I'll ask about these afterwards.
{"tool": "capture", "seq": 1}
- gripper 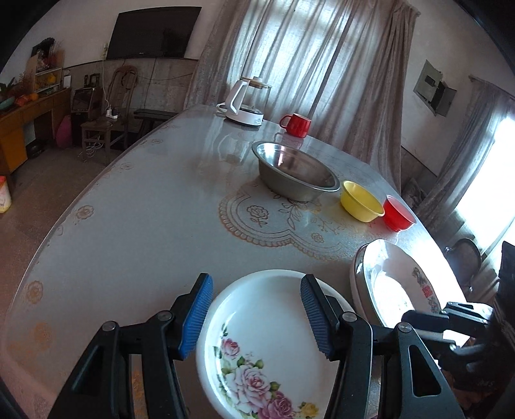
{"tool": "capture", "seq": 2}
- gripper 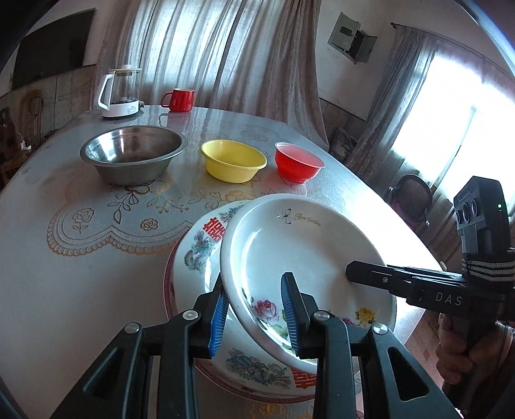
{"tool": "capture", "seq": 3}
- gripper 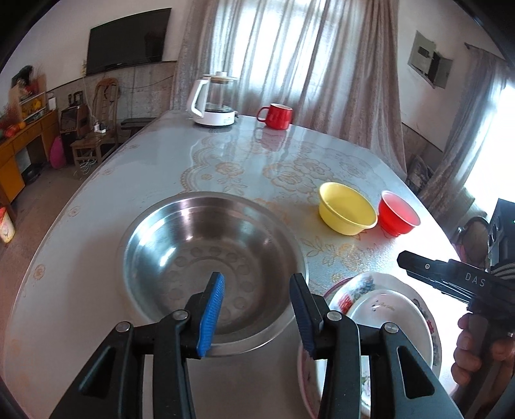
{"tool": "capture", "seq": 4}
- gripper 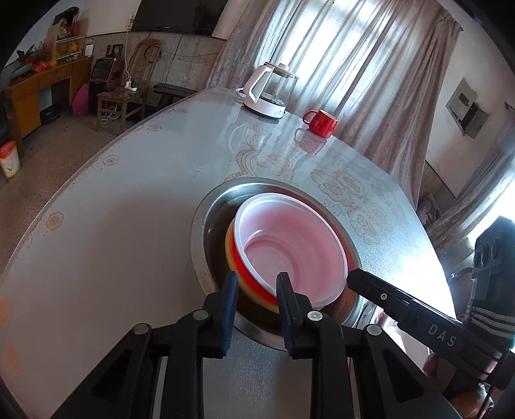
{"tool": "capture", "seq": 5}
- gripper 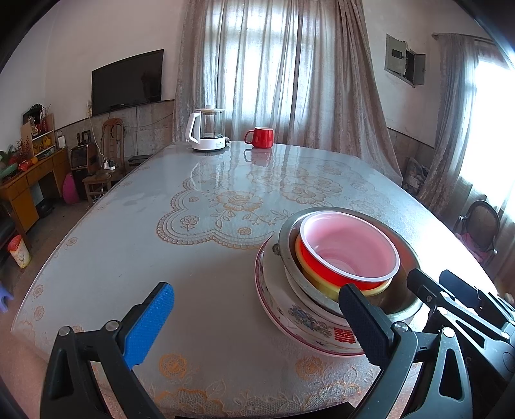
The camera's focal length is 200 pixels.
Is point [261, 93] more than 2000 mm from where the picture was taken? No.
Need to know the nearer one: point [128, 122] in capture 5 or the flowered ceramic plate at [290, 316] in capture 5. The flowered ceramic plate at [290, 316] in capture 5.
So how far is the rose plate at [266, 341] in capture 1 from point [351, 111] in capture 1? 2008 mm.
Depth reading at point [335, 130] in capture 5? 1641 mm.
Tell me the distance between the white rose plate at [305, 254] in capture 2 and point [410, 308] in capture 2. 242 mm.
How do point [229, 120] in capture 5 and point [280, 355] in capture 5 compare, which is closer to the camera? Point [280, 355] in capture 5.
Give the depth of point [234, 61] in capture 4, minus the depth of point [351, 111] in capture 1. -223 mm.
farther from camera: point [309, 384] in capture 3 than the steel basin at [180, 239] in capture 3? No.
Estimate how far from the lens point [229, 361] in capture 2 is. 97 mm.
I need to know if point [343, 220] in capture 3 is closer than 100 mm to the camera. No.
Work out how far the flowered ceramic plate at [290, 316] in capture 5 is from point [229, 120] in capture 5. 1909 mm.
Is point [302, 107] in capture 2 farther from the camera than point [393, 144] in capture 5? No.
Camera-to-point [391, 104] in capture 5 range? 1667 mm.
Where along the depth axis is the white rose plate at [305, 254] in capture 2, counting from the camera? 164 mm.
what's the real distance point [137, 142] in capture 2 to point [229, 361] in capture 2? 340 mm.
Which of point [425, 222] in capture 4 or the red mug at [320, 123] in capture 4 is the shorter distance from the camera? The red mug at [320, 123] in capture 4.
